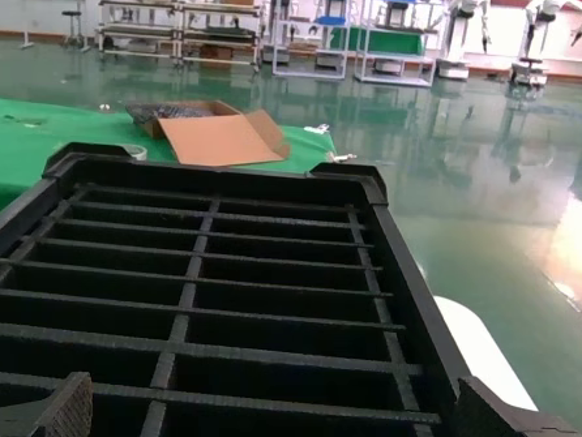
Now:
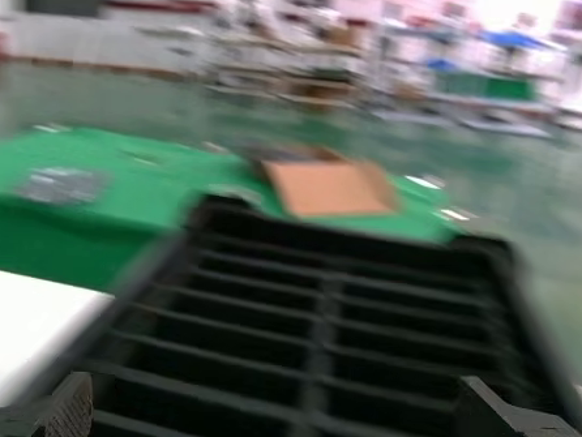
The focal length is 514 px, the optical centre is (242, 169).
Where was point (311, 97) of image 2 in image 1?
[209, 56]
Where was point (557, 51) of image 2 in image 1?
[438, 6]
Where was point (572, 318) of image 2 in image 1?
[454, 250]
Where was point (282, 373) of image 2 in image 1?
[148, 309]
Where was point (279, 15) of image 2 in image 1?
out of view
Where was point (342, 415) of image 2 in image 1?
[210, 342]
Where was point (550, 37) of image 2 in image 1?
out of view
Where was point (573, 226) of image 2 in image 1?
[454, 167]
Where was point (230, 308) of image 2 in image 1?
[98, 253]
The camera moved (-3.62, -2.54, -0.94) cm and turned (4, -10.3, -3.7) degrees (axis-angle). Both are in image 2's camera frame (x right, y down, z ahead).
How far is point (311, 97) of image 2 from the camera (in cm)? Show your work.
In image 1: (209, 56)
Lens distortion: small
With the camera's turn undone = (209, 56) rotated by (-4, 10.3, 3.7) degrees = (308, 94)
Disparity in x = 308 - 311 = -3 px, too small to triangulate
Depth by eye ≈ 623.5 cm
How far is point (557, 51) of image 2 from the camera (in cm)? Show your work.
In image 1: (438, 6)
Lens distortion: small
With the camera's turn undone = (438, 6) rotated by (-4, 10.3, 3.7) degrees = (558, 49)
Disparity in y = 49 - 51 = -2 px, too small to triangulate
Depth by eye ≈ 585.3 cm
